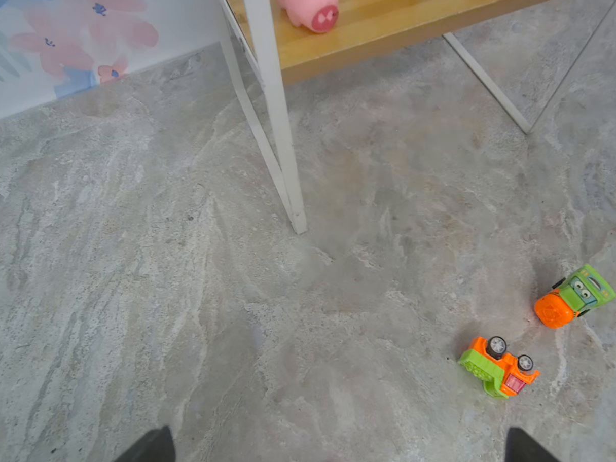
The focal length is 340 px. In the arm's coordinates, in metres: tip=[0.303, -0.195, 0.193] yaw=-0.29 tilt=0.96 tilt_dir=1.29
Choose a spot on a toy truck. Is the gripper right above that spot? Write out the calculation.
Toy truck: pixel (503, 371)
Where the gripper would land: (336, 447)
Error right in the picture ≈ 0.125 m
Error up in the picture ≈ 0.045 m
Picture right, in the arm's axes = (cos(yaw), sin(yaw)) = (cos(-0.29), sin(-0.29)) = (0.958, -0.286)
Picture up, in the arm's axes = (-sin(yaw), cos(yaw)) = (0.286, 0.958)
Move = error right · picture right + error up · picture up = 0.125 · (0.958, -0.286) + 0.045 · (0.286, 0.958) = (0.133, 0.007) m
Goal = tip + move = (0.303, -0.195) + (0.133, 0.007) = (0.436, -0.188) m
Length of the move = √(0.133² + 0.007²) = 0.133 m
Lined up (within 0.02 m)? 0.133 ≥ 0.02, so no
